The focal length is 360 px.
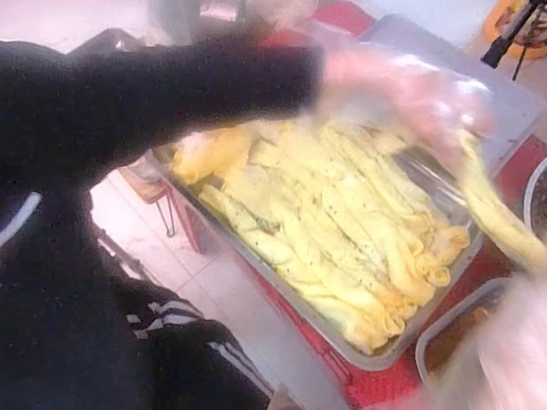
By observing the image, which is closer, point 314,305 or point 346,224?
point 314,305

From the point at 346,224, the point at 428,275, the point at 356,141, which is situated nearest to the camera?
the point at 428,275

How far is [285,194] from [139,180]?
372 mm

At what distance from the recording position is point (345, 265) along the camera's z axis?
0.404 meters

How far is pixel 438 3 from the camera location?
1.929 metres

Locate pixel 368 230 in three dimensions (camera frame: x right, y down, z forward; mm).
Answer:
(107, 29, 407)

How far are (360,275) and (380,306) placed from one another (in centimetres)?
3.8

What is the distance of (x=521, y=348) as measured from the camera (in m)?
0.221

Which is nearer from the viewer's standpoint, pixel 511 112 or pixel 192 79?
pixel 192 79

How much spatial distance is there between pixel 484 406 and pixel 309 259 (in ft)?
0.696

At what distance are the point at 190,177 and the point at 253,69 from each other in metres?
0.164

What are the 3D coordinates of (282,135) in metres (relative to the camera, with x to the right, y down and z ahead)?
(0.012, -0.095, 0.491)

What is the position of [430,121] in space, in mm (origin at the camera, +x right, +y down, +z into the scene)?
(137, -73, 317)

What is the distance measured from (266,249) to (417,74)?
23.2 centimetres

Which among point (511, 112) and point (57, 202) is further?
point (511, 112)

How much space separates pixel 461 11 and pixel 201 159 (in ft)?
6.451

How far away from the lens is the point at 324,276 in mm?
395

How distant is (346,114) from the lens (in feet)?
1.143

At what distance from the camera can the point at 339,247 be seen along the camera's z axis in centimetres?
41.7

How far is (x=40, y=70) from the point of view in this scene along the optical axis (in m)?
0.288

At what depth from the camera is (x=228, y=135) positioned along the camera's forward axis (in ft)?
1.573

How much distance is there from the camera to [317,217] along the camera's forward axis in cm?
43.6

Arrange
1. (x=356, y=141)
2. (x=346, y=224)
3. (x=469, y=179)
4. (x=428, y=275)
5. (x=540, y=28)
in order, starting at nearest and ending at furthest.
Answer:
(x=469, y=179), (x=428, y=275), (x=346, y=224), (x=356, y=141), (x=540, y=28)
